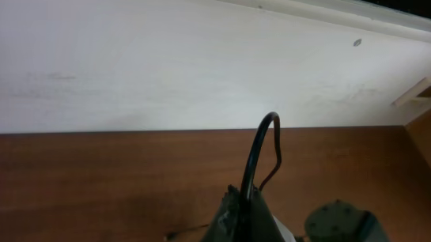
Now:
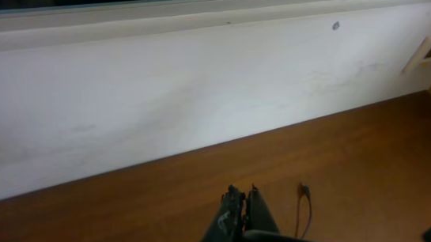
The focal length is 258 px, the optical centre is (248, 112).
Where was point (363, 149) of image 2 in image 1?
[340, 169]
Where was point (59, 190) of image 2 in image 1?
[7, 140]
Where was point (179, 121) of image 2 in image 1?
[170, 97]
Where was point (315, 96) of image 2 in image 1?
[310, 106]
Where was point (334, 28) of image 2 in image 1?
[354, 44]
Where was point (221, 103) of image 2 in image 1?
[219, 89]
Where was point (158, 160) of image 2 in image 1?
[132, 132]
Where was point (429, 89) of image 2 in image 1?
[405, 126]
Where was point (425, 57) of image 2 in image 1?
[417, 96]
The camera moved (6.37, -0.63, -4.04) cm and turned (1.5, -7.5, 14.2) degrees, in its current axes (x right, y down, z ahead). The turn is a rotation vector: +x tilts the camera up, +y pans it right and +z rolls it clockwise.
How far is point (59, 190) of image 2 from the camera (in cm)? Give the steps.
Match in image 1: (7, 140)
Lens distortion: small
Corrected for the turn = (7, 140) rotated by (-1.5, 7.5, -14.2) degrees = (75, 193)
Parallax in x = 75 − 59 = 16 px
Pixels from centre = 75 − 248 = -173 px
Depth = (focal length × move right − pixels from centre × move ahead) ÷ parallax = (258 × 6.37 − (-173) × (-4.04)) ÷ 16 = (1643.46 − 698.92) ÷ 16 = 944.54 ÷ 16 = 59.0 cm
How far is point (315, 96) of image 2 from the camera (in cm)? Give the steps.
Match in image 1: (310, 106)
Lens distortion: small
Corrected for the turn = (310, 106) rotated by (-1.5, 7.5, -14.2) degrees = (344, 93)
Parallax in x = 344 − 315 = 29 px
Pixels from centre = 344 − 248 = 96 px
Depth = (focal length × move right − pixels from centre × move ahead) ÷ parallax = (258 × 6.37 − 96 × (-4.04)) ÷ 29 = (1643.46 − (-387.84)) ÷ 29 = 2031.3 ÷ 29 = 70.0 cm
